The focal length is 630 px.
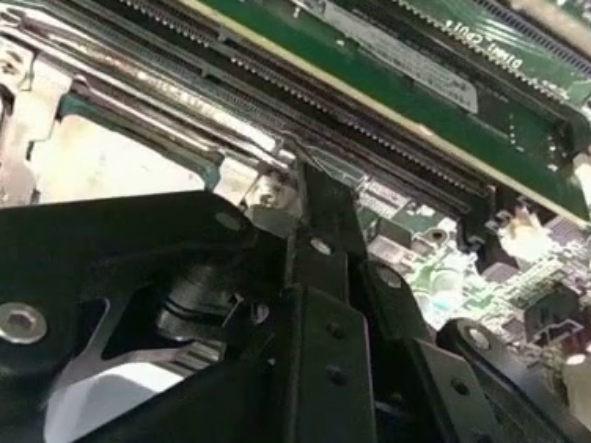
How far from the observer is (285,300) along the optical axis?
9.9cm

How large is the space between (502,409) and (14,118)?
131 millimetres

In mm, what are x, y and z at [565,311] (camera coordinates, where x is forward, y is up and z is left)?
(169, -24, -72)

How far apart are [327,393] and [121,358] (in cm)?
4.2

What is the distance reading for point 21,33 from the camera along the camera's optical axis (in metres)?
0.140

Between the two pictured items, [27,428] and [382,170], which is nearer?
[27,428]

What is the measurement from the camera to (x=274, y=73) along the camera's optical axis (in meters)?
0.137

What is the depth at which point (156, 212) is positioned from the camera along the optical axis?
10.4 cm

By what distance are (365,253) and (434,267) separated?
0.053 m

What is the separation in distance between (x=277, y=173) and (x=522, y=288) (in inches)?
3.06

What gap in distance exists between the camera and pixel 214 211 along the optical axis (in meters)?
0.113

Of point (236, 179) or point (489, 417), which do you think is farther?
point (236, 179)

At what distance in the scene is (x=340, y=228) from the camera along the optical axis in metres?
0.136

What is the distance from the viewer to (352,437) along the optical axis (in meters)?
0.074

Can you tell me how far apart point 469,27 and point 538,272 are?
0.250 ft

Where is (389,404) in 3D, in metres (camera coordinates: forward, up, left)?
(0.097, -0.028, -0.014)

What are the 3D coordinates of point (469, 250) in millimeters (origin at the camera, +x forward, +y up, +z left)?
(150, -7, -41)

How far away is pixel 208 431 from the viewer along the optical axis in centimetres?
7.5

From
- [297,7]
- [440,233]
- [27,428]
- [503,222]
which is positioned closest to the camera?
[27,428]

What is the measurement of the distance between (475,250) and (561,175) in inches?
1.34

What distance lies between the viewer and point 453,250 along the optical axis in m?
0.172

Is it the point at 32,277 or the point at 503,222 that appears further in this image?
the point at 503,222

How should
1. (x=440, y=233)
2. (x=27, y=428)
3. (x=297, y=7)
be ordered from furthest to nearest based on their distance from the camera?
(x=440, y=233) > (x=297, y=7) > (x=27, y=428)
